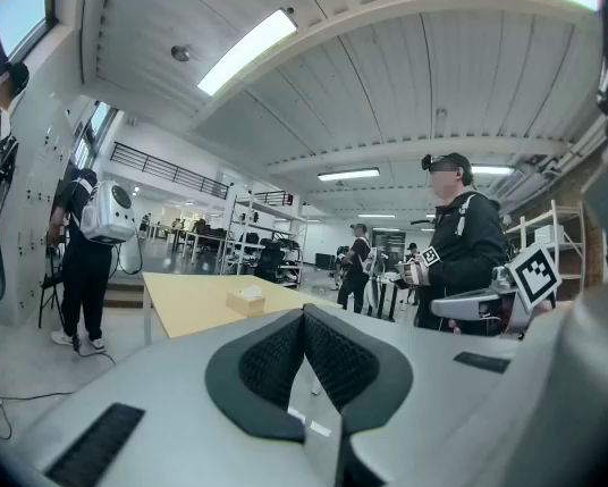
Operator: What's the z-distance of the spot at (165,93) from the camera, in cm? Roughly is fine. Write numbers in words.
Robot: One hundred forty-four centimetres.
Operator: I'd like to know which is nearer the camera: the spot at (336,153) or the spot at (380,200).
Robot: The spot at (336,153).
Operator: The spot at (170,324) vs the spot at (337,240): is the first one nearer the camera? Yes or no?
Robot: Yes.
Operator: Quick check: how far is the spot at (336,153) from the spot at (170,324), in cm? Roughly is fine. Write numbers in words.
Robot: Three hundred eight centimetres.
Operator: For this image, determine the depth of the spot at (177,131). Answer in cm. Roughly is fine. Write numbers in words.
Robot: One hundred ninety-nine centimetres.
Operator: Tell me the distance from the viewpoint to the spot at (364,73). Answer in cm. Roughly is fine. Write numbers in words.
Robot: One hundred eighteen centimetres.
